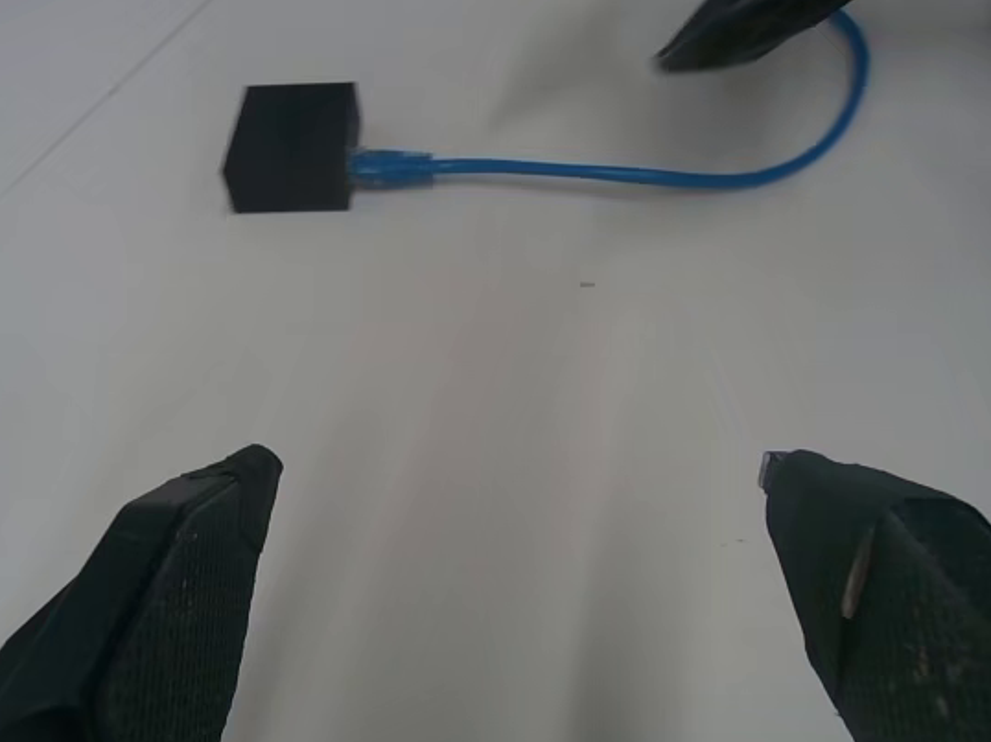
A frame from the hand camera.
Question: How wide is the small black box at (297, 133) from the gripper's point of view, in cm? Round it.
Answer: 4 cm

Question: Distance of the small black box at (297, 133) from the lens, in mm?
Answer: 255 mm

